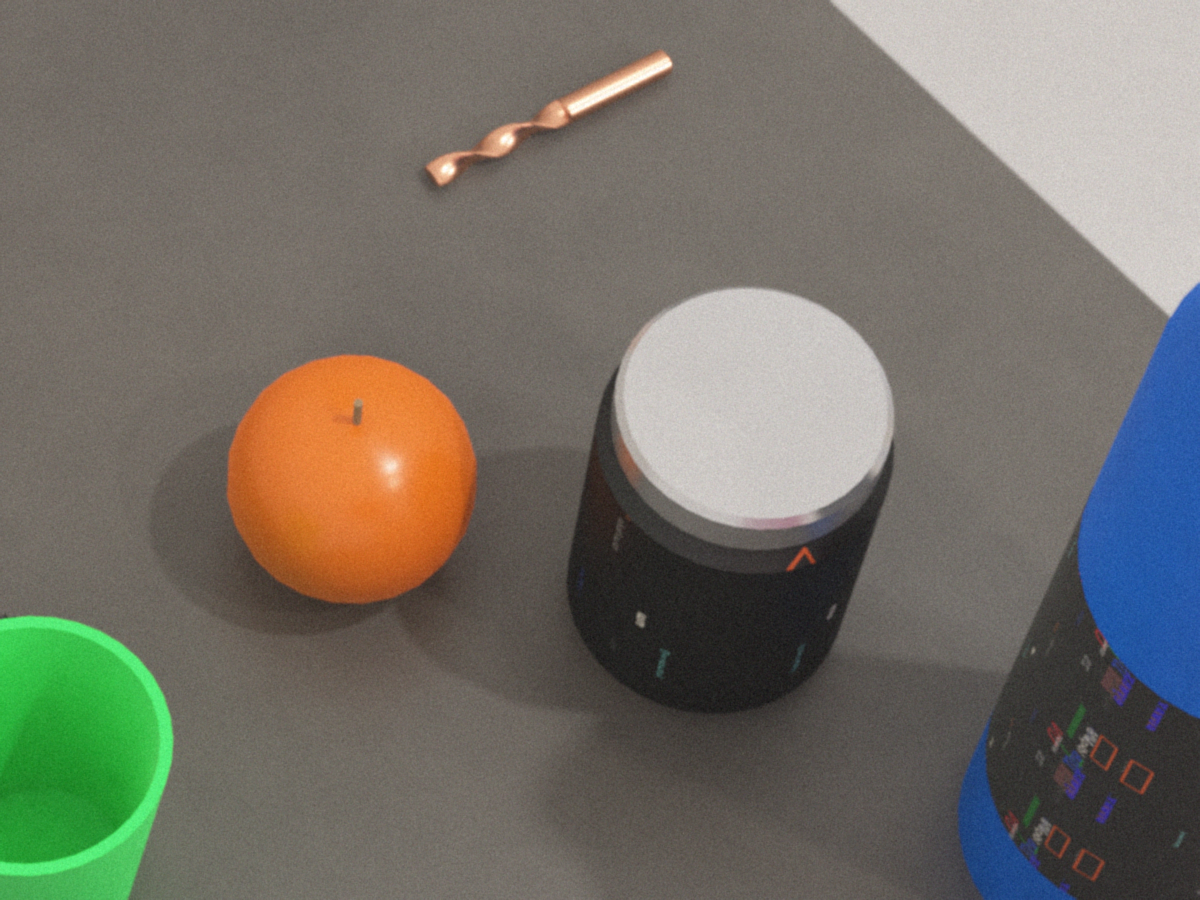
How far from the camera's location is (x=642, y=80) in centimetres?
109.9

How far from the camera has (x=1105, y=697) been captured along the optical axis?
0.863 metres

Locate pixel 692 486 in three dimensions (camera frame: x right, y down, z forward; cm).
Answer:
(2.3, 0.9, 91.1)

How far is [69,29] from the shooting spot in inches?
43.13

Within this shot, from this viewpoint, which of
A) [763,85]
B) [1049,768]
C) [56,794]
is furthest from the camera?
[763,85]

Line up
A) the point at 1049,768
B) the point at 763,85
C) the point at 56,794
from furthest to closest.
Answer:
the point at 763,85
the point at 56,794
the point at 1049,768

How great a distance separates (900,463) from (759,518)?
14.9 cm

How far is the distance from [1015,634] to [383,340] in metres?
0.202

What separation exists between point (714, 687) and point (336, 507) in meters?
0.115

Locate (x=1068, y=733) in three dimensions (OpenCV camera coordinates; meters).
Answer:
(0.116, 0.070, 0.890)

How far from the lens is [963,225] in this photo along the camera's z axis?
3.585 ft

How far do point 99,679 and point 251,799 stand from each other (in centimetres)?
7.5

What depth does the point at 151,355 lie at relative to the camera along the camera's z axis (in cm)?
104.2

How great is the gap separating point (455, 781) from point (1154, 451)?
0.873ft

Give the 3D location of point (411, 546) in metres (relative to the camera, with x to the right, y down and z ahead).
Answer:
(-0.051, 0.026, 0.969)

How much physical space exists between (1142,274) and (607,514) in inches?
37.95

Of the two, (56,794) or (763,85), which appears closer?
(56,794)

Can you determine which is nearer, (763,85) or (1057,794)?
(1057,794)

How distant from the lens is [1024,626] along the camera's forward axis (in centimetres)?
102.6

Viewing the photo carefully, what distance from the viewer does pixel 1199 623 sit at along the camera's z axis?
811mm

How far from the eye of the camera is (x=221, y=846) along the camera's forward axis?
0.969 metres

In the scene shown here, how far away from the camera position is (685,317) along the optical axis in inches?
36.86
